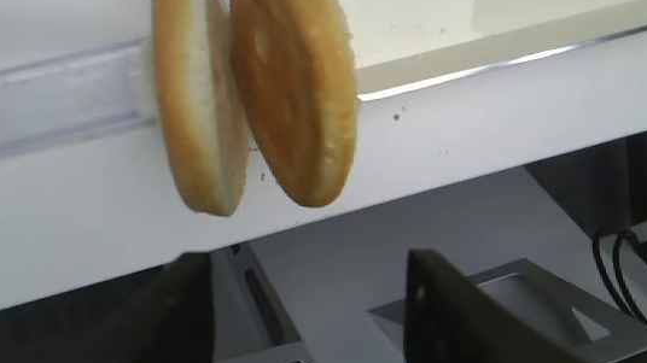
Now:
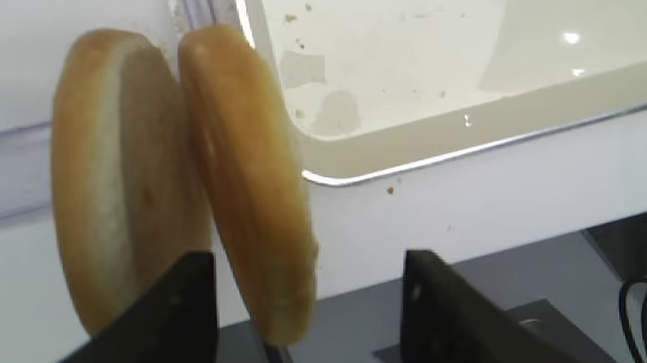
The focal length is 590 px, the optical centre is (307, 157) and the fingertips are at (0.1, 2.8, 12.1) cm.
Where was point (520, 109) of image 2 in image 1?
[507, 41]
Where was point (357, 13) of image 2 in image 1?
out of view
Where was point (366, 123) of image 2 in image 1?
[378, 55]
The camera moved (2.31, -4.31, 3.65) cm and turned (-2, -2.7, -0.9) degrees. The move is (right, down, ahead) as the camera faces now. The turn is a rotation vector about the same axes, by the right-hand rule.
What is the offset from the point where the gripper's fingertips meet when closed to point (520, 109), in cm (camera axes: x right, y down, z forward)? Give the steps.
Same point in image 1: (507, 41)
Lens distortion: small
Without the rotation = (507, 41) rotated by (2, 2.7, 0.9) degrees = (542, 21)
Shift in y = 21 − 109 = -88 px
Pixels from centre = 21 − 157 = -136 px
Depth = (focal length × move down − pixels from centre × move ahead) / shift = (590 × (-4.31) − (-136) × 3.65) / (-88) = (-2542.9 − (-496.4)) / (-88) = -2046.5 / (-88) = 23.3 cm
Right of the camera = (x − centre x) × depth / focal length = (520 − 307) × 23.3 / 590 = 8.4 cm
Down from the camera = (y − centre y) × depth / focal length = (109 − 157) × 23.3 / 590 = -1.9 cm
From the fingertips = (right, down, depth) − fingertips = (8.4, -1.9, 23.3) − (0.1, 2.8, 12.1) = (8.3, -4.7, 11.2) cm
Between the fingers? no
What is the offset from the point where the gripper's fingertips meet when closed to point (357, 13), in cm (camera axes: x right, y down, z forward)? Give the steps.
Same point in image 1: out of view, so can't triangulate
Depth ≈ 22.4 cm
Right of the camera = (x − centre x) × depth / focal length = (357 − 307) × 22.4 / 590 = 1.9 cm
Down from the camera = (y − centre y) × depth / focal length = (13 − 157) × 22.4 / 590 = -5.5 cm
From the fingertips = (right, down, depth) − fingertips = (1.9, -5.5, 22.4) − (0.1, 2.8, 12.1) = (1.8, -8.3, 10.3) cm
Between the fingers? no
